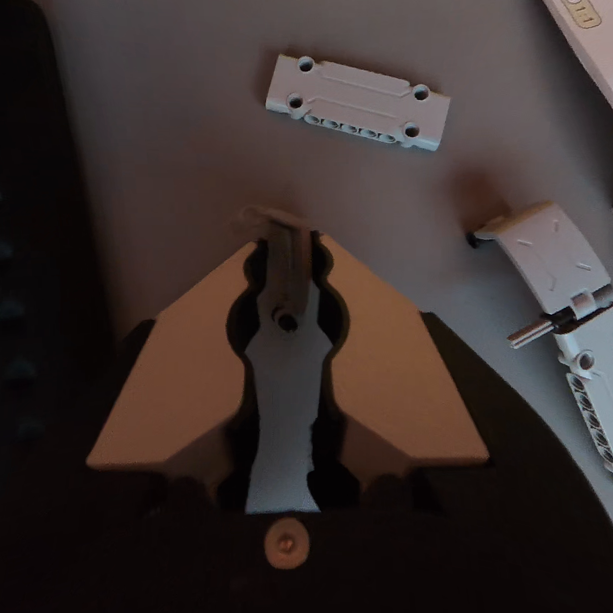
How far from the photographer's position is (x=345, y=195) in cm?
15.8

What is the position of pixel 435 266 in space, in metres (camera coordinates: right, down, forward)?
(0.052, -0.017, 0.159)

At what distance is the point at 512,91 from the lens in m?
0.160

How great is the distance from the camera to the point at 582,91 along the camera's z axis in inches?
6.31

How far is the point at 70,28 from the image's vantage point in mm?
154

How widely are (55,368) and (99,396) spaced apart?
0.075m

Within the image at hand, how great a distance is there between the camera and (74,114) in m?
0.154

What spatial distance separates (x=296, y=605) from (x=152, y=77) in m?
0.183

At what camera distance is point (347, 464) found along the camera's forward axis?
3.03 inches

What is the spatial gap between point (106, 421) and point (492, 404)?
72 millimetres

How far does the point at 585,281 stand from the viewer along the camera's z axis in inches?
5.29

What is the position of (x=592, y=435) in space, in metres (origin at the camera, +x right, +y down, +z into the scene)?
(0.105, 0.047, 0.151)

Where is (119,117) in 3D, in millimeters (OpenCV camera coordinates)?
(-80, -81, 155)

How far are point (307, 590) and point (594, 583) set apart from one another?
0.123 ft

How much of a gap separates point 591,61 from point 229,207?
6.04 inches

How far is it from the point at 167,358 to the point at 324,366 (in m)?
0.034

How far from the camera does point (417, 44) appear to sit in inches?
6.25

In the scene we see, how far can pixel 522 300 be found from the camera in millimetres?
160
